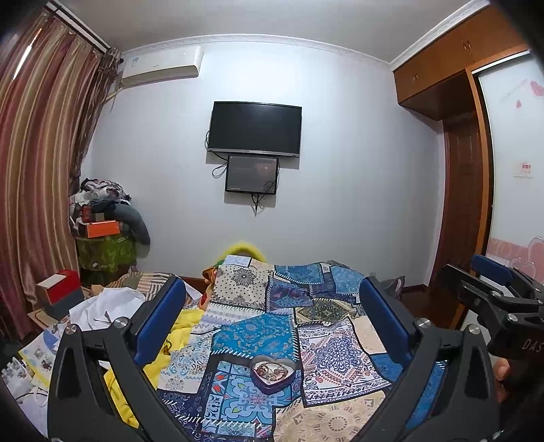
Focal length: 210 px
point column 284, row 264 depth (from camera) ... 179 centimeters.
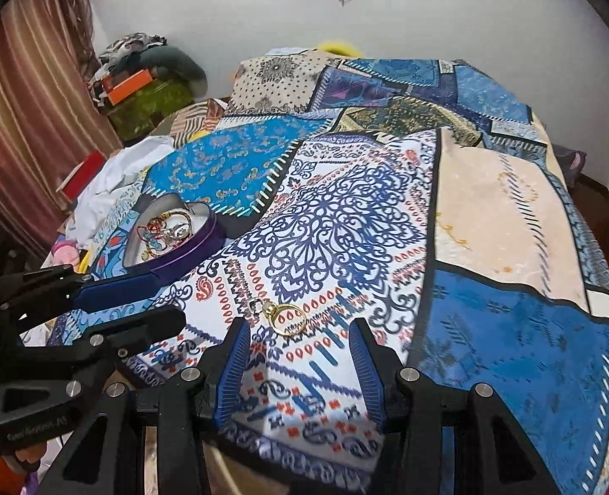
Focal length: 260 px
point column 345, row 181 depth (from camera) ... 19 centimeters.
